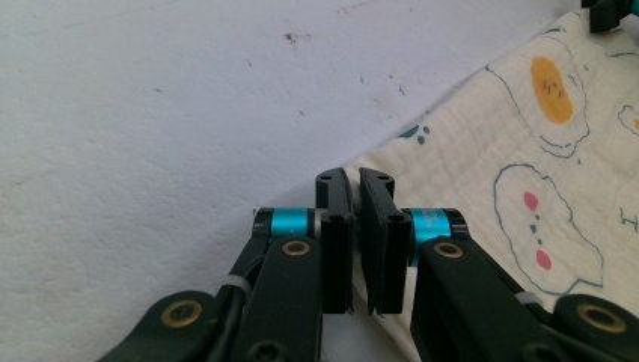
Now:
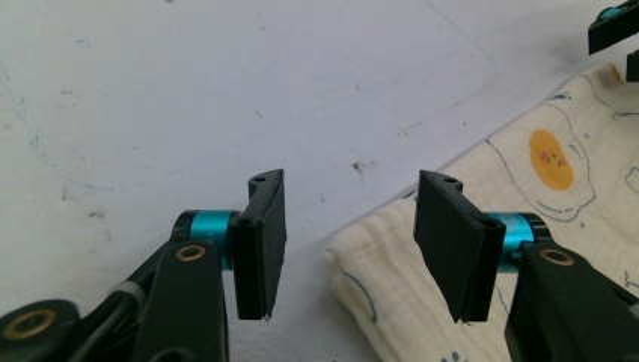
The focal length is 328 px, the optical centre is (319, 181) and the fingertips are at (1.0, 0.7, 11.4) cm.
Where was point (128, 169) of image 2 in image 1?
[14, 17]
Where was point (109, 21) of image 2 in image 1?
out of view
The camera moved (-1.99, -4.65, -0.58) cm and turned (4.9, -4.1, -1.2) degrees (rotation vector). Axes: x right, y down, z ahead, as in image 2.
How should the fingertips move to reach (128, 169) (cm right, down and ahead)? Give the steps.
Same point in image 1: (14, 17)
Lens distortion: small
Without the rotation = (14, 17) rotated by (-4.9, 4.1, 1.2) degrees = (68, 54)
Parallax in y = 54 - 169 = -115 px
Pixels from centre = 54 - 181 = -127 px
Depth = (focal length · move down - pixels from centre · move ahead) / parallax = (328 · (-4.65) - (-127) · (-0.58)) / (-115) = (-1525.2 - 73.66) / (-115) = -1598.86 / (-115) = 13.9 cm
Right of the camera = (x - centre x) · depth / focal length = (128 - 319) · 13.9 / 328 = -8.1 cm
Down from the camera = (y - centre y) · depth / focal length = (169 - 181) · 13.9 / 328 = -0.5 cm
From the fingertips = (right, down, depth) - fingertips = (-8.1, -0.5, 13.9) - (1.0, 0.7, 11.4) = (-9.1, -1.2, 2.5) cm
Would the fingertips close on that exact spot? no
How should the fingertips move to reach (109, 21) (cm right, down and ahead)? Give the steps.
Same point in image 1: out of view, so can't triangulate
Depth by eye ≈ 17.9 cm
Right of the camera ≈ -11.6 cm
Down from the camera ≈ -8.8 cm
From the fingertips = (right, down, depth) - fingertips = (-11.6, -8.8, 17.9) - (1.0, 0.7, 11.4) = (-12.6, -9.5, 6.5) cm
Would the fingertips close on that exact spot? no
